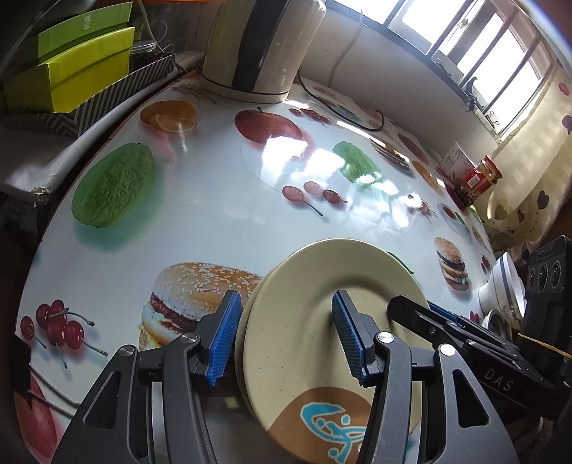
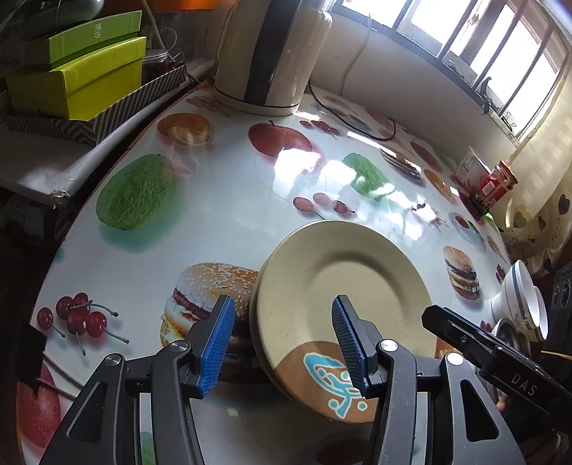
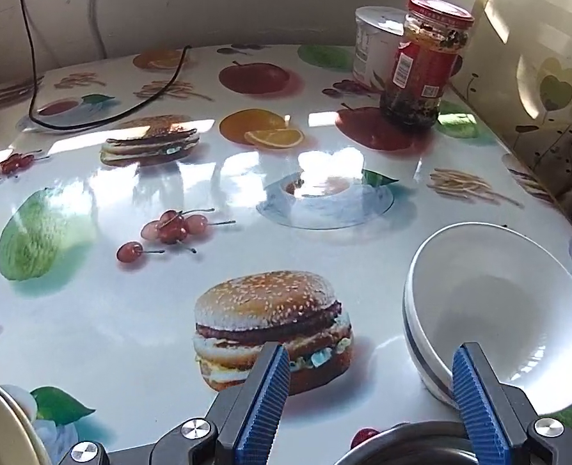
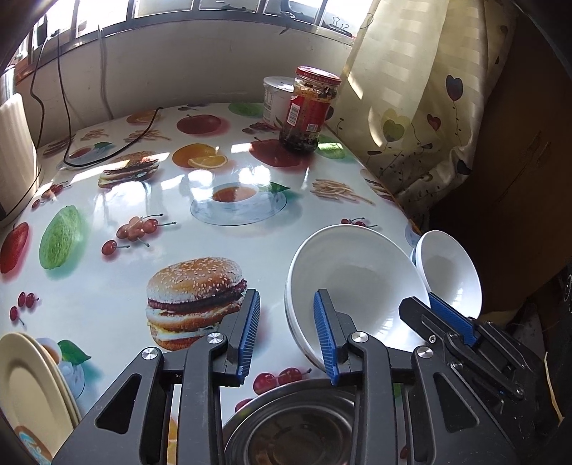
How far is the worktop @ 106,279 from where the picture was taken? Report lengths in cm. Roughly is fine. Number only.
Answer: 15
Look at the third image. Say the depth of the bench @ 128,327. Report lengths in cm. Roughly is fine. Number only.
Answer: 22
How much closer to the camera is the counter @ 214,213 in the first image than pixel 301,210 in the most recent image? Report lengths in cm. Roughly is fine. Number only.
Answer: 10
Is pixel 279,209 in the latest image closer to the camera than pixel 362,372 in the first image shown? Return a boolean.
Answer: false
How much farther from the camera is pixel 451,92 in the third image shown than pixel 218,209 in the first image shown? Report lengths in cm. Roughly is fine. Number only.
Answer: 31
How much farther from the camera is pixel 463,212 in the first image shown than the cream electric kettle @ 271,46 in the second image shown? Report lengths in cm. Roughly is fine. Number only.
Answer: 15
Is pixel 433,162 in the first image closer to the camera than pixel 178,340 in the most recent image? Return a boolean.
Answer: false
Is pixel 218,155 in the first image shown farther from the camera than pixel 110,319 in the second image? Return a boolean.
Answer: true
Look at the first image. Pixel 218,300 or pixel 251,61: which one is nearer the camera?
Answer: pixel 218,300
